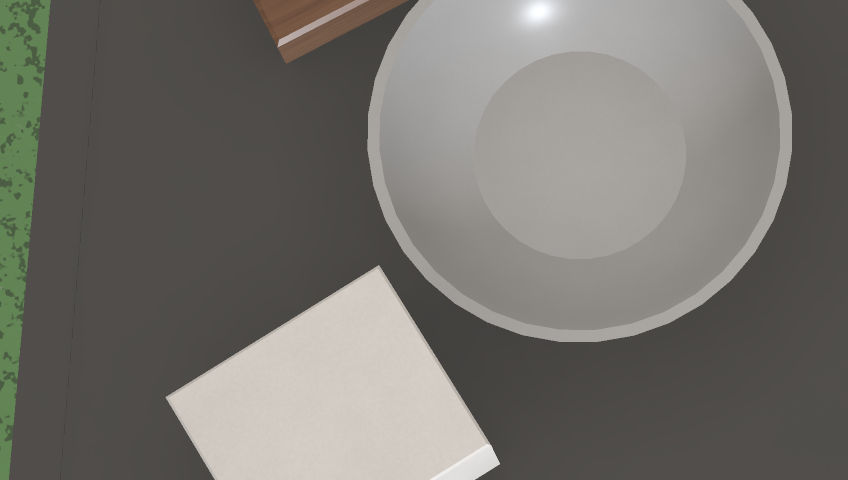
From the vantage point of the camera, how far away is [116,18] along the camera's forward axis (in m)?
0.674

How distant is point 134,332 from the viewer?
659mm

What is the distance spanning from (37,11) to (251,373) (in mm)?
525

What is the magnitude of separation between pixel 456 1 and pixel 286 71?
5.5 centimetres

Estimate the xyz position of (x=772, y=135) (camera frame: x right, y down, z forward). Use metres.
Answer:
(0.087, -0.026, 0.627)

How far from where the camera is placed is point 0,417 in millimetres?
1061

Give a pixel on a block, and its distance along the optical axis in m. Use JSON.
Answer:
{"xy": [335, 400], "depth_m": 0.595}

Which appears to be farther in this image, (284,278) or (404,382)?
(284,278)

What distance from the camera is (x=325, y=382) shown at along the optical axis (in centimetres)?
59.6

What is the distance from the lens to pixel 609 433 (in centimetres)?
64.6

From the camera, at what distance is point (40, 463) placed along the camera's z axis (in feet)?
2.147

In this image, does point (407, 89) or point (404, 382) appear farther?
point (407, 89)

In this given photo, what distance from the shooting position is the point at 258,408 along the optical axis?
0.596m

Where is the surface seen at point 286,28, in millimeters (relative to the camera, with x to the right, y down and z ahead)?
(-35, -55, 649)

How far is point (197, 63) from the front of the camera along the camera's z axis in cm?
67.0

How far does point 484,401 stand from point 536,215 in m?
0.050

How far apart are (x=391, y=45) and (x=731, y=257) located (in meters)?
0.100
